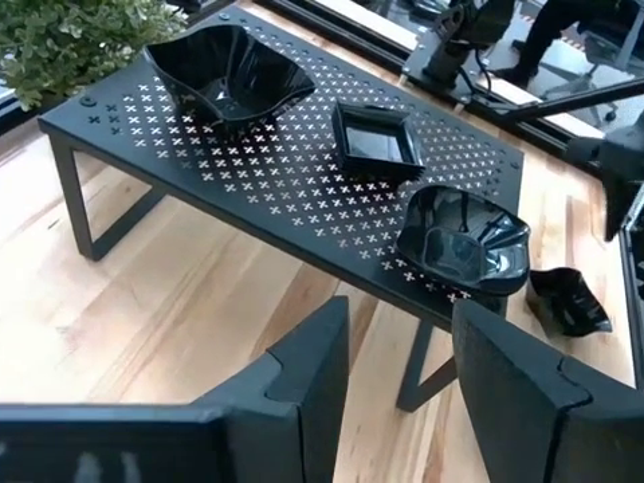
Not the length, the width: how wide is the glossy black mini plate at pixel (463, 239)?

roughly 8.8 centimeters

